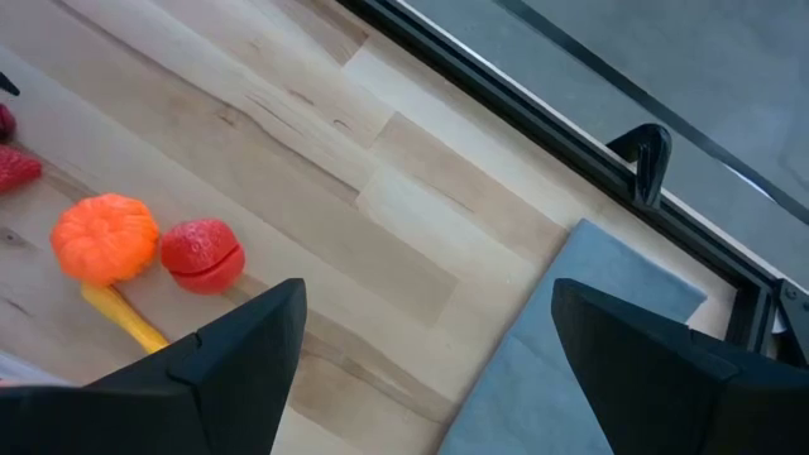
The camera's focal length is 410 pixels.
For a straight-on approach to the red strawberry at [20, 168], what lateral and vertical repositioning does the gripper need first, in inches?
9.6 to the left and 0.0 up

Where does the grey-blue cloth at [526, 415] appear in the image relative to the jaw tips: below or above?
below

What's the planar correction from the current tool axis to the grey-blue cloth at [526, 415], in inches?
2.9 to the right and 6.6 down

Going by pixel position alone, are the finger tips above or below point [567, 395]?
above

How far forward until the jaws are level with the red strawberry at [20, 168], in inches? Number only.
5.9

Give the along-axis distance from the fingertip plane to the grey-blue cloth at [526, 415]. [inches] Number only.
4.9

